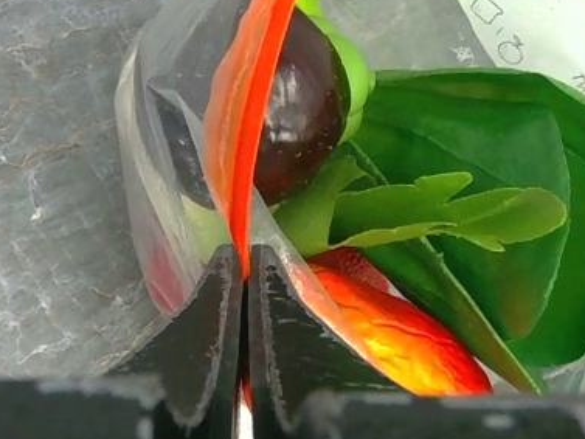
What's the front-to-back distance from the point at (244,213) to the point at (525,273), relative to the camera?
0.065 metres

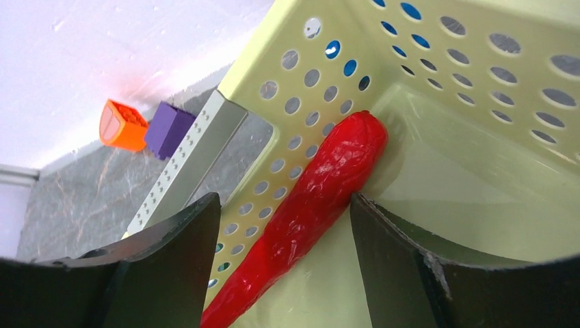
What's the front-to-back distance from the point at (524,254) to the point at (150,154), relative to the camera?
0.190 metres

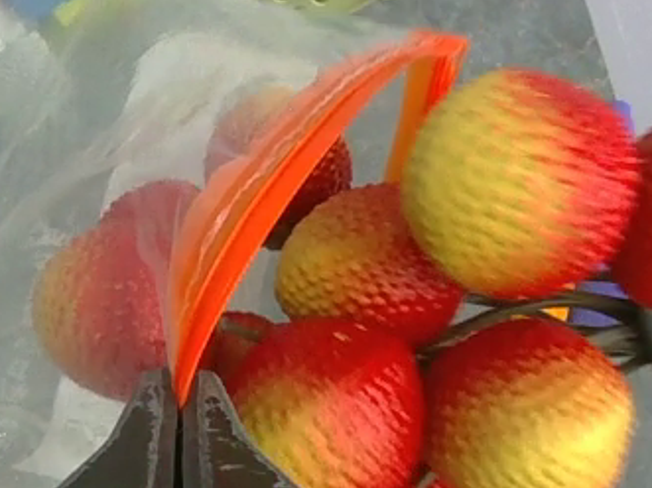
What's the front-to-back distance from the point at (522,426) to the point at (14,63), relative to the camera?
0.188 metres

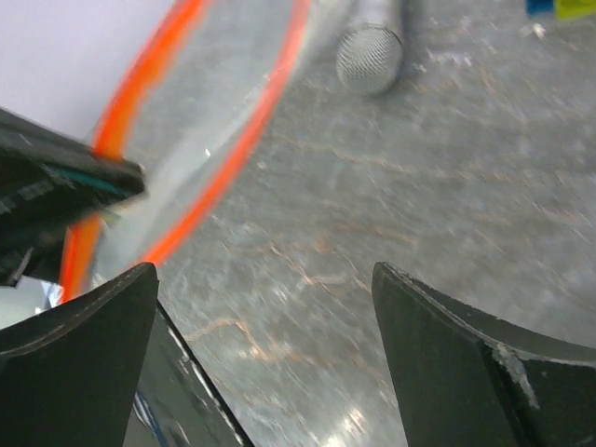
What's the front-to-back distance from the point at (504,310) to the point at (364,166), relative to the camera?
0.081 metres

